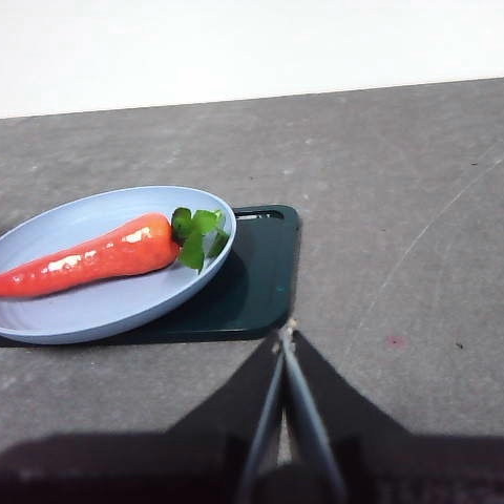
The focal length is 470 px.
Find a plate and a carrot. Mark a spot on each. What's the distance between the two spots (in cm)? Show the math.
Plate: at (104, 309), depth ~ 32.6 cm
Carrot: at (140, 247), depth ~ 33.5 cm
Offset across the image ~ 4.8 cm
Depth offset = 33.5 - 32.6 = 0.9 cm
Total distance = sqrt(offset across the image**2 + depth offset**2) = sqrt(4.8**2 + 0.9**2) = 4.9 cm
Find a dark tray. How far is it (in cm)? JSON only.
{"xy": [247, 299], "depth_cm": 32.2}
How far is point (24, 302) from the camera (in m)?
0.340
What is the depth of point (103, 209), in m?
0.423
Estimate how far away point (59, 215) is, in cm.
41.0
